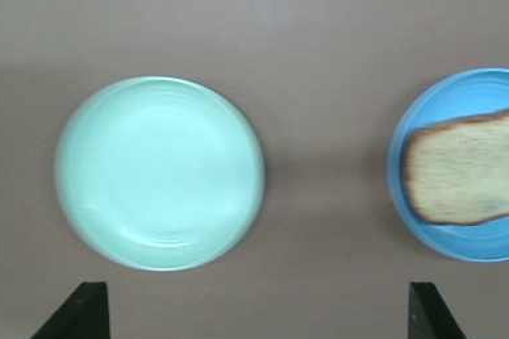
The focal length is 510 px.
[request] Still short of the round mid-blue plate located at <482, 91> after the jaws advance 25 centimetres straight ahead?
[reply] Yes
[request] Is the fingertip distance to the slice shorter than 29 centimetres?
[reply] No
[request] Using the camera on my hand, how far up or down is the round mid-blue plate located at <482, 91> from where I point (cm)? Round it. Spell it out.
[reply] Up: four centimetres
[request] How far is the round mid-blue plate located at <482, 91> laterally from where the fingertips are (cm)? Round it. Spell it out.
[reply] Right: twenty centimetres
